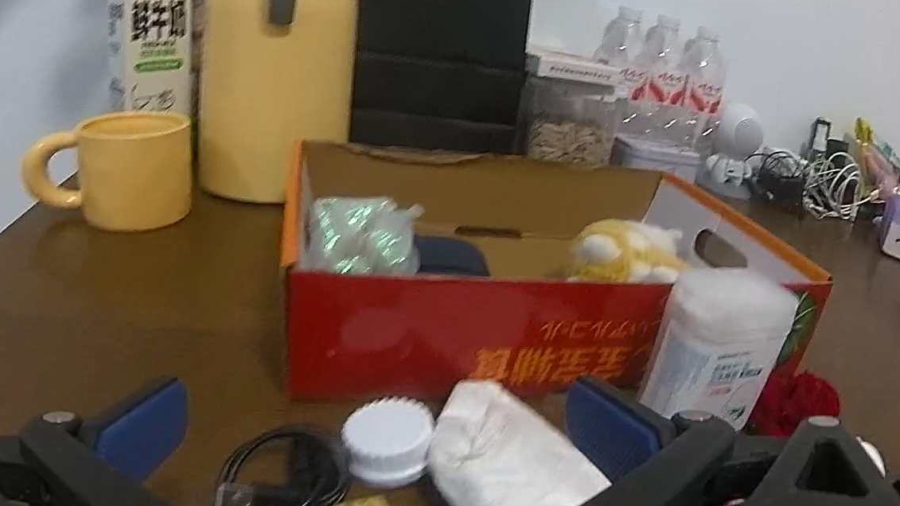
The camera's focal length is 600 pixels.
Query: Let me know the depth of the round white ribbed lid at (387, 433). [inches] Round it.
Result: ~9 in.
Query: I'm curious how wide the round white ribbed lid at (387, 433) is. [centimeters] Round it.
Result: ~4 cm.
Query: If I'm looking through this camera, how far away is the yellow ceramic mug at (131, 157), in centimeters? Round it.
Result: ~41 cm.
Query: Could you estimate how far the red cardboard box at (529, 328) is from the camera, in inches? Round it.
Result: ~10 in.
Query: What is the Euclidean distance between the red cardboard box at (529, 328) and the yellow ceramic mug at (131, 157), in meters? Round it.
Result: ~0.31 m.
